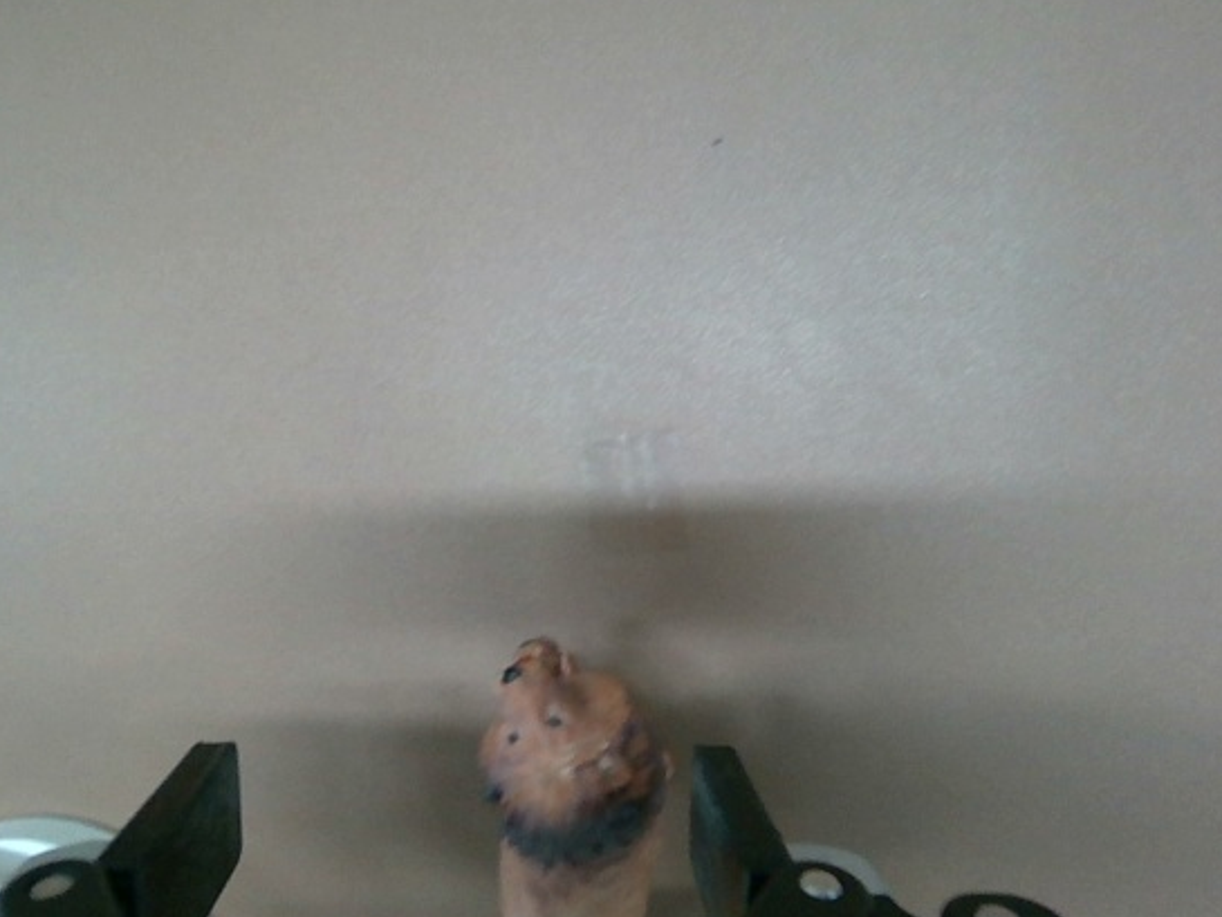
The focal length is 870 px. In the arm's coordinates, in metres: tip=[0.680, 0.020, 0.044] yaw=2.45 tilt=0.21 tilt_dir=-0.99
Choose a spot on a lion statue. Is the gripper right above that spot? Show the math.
Lion statue: at (570, 794)
Going straight down, the gripper lands at: (524, 683)
Error right in the image ~ 0.021 m
Error up in the image ~ 0.001 m
Image right, in the arm's axes = (cos(yaw), sin(yaw)) = (cos(2.45), sin(2.45)) = (-0.770, 0.638)
Image up, in the arm's axes = (-sin(yaw), cos(yaw)) = (-0.638, -0.770)
Move = error right * image right + error up * image up = 0.021 * (-0.770, 0.638) + 0.001 * (-0.638, -0.770) = (-0.017, 0.013) m
New position = tip + move = (0.680, 0.020) + (-0.017, 0.013) = (0.663, 0.033) m
Length of the move = sqrt((-0.017)**2 + 0.013**2) = 0.021 m
Lined up (within 0.02 m)? 0.021 >= 0.02, so no
